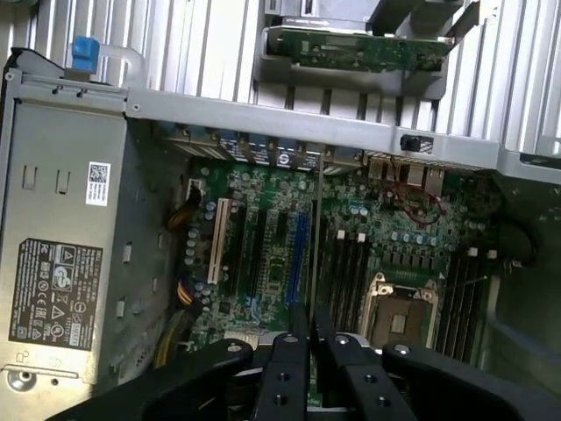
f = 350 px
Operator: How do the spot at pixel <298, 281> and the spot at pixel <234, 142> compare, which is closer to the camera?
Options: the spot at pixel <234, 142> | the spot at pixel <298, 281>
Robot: the spot at pixel <234, 142>
